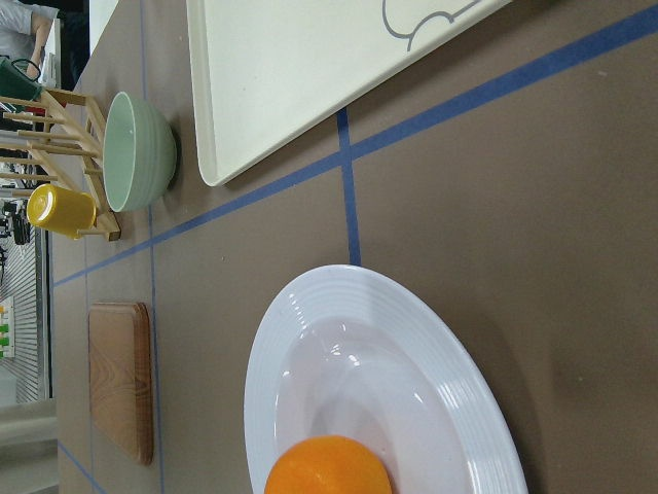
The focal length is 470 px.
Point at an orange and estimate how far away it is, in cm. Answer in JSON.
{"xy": [323, 463], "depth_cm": 24.5}
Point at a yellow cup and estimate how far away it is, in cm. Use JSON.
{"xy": [65, 211], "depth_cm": 71.0}
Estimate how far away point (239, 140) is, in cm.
42.5
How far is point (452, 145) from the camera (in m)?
0.247
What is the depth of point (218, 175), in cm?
45.2
